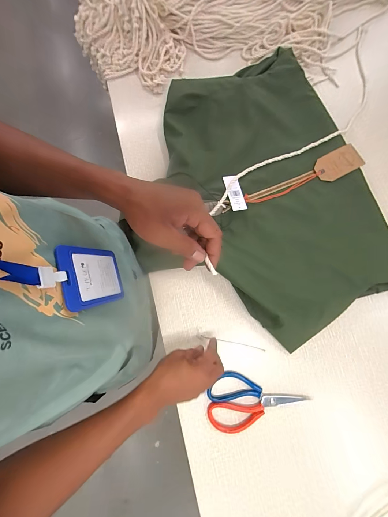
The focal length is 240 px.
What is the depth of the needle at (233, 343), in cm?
47.5
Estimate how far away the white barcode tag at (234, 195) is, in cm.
50.3
